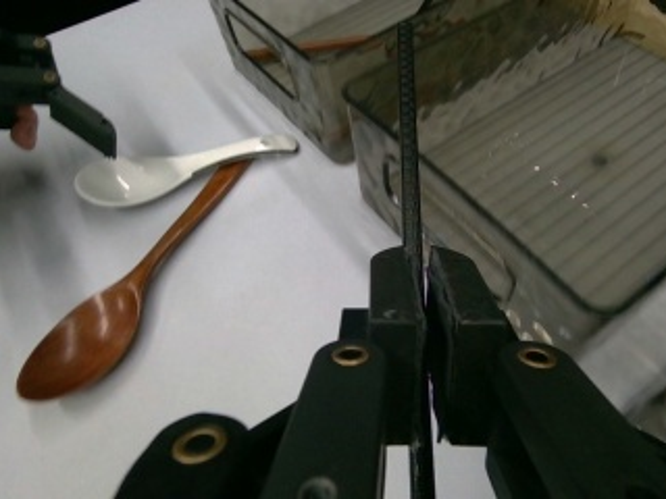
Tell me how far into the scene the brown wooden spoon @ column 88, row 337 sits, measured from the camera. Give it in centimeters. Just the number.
23.8

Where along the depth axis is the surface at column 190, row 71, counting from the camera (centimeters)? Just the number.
37.3

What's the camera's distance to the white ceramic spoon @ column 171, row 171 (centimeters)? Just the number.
29.6

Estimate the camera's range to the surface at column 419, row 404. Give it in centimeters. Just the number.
7.6

